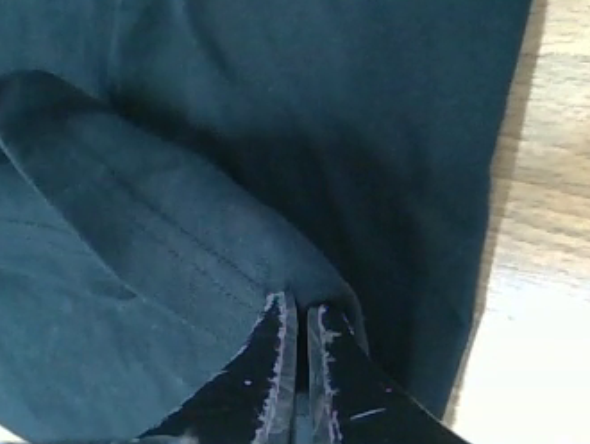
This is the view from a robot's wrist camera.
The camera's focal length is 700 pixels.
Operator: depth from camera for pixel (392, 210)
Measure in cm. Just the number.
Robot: 21.1
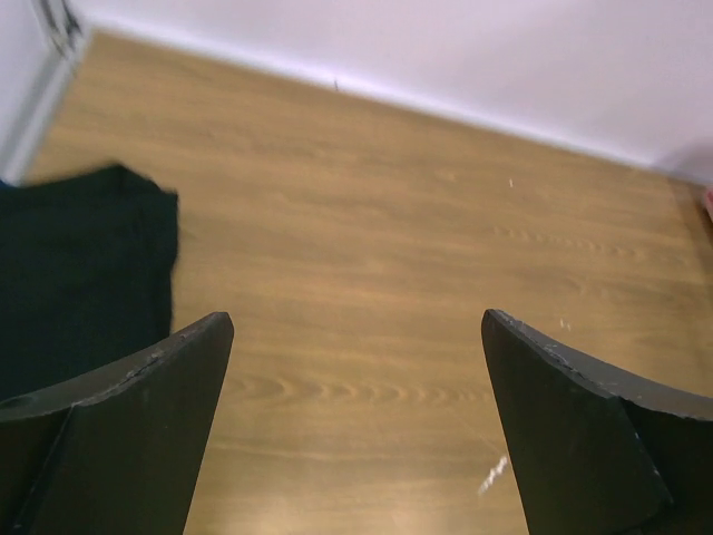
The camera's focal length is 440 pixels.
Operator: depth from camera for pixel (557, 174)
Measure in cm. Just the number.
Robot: 65.1
